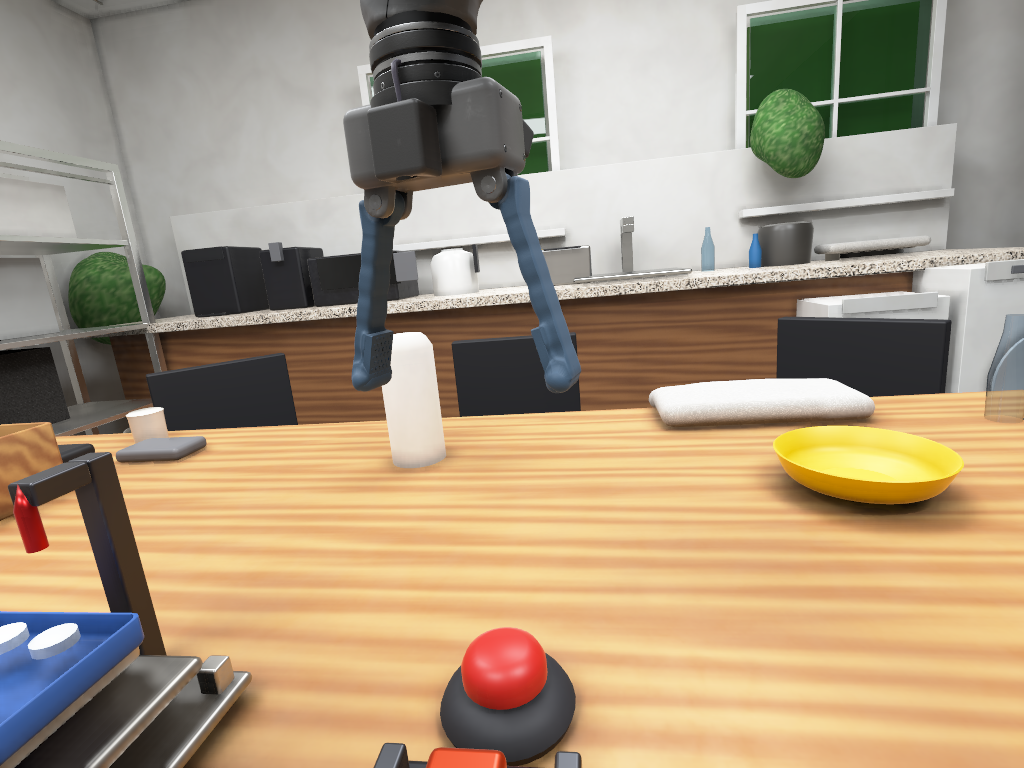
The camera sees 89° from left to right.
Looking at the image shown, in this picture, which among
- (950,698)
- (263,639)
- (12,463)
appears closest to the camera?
(950,698)

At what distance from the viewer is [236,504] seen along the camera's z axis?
0.878 m

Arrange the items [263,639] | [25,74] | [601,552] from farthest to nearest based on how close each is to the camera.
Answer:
[25,74]
[601,552]
[263,639]

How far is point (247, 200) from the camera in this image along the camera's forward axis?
365.1 centimetres

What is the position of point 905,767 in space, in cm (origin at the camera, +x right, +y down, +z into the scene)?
(26.3, 25.7, 34.7)

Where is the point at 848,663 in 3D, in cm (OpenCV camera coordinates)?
(28.3, 23.5, 43.5)

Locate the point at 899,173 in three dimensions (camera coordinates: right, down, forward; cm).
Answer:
(214.4, -116.4, 286.6)

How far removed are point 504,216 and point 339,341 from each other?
260.8cm

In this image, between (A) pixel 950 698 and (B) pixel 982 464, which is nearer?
(A) pixel 950 698

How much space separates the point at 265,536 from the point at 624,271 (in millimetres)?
2610

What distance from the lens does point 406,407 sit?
94.5cm

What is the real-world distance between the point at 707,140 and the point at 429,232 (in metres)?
1.806

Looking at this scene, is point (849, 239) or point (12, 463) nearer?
point (12, 463)

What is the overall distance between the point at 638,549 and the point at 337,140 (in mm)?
3632

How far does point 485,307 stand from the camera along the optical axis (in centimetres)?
259.0

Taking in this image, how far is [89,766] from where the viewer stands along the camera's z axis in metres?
0.336

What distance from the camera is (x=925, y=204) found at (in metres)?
2.883

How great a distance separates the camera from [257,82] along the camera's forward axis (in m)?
3.458

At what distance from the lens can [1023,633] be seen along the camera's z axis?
45.0 cm

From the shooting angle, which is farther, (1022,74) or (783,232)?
(1022,74)

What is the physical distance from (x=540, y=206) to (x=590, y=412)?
225.2 cm

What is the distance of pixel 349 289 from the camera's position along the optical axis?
2.860 meters

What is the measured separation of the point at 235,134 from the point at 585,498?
3910 mm
